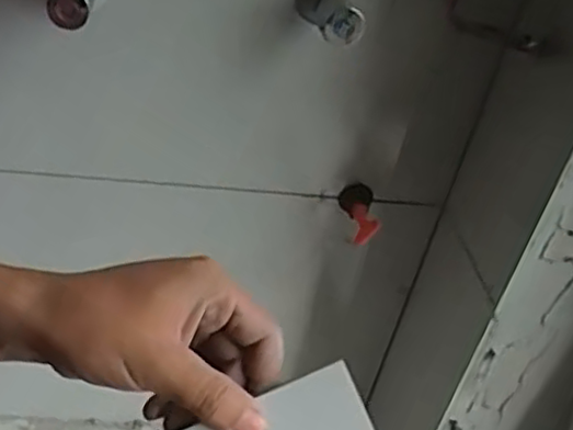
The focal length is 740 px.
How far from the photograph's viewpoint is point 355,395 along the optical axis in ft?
1.334

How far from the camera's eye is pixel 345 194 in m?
0.741

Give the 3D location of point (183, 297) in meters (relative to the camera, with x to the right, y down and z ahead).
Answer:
(-0.056, 0.045, 0.392)

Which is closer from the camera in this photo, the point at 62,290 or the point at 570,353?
the point at 62,290

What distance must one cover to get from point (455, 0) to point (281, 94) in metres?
0.163

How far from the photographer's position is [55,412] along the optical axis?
2.886 ft

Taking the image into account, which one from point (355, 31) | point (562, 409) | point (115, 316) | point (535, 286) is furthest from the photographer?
point (562, 409)

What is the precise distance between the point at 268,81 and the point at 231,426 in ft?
1.199

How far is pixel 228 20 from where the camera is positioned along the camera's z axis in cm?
64.0

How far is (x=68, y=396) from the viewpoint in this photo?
2.905 ft

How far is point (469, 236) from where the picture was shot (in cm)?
73.3

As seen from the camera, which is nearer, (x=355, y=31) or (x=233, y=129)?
(x=355, y=31)

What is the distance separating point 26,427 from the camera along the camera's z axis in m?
0.863

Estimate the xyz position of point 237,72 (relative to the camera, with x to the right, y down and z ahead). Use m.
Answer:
(-0.045, -0.126, 0.668)

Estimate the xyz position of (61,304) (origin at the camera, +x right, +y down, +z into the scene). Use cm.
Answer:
(-12.0, 4.7, 38.0)

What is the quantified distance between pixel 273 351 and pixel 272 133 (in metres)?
0.328

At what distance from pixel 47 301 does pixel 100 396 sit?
0.536 m

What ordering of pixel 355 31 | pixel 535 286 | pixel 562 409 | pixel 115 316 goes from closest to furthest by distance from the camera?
pixel 115 316
pixel 355 31
pixel 535 286
pixel 562 409

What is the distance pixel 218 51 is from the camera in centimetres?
66.0

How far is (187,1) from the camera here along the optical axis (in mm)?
640

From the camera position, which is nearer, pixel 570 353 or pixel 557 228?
pixel 557 228

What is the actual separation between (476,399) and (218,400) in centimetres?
43.0

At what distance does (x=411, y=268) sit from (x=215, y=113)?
0.273 m
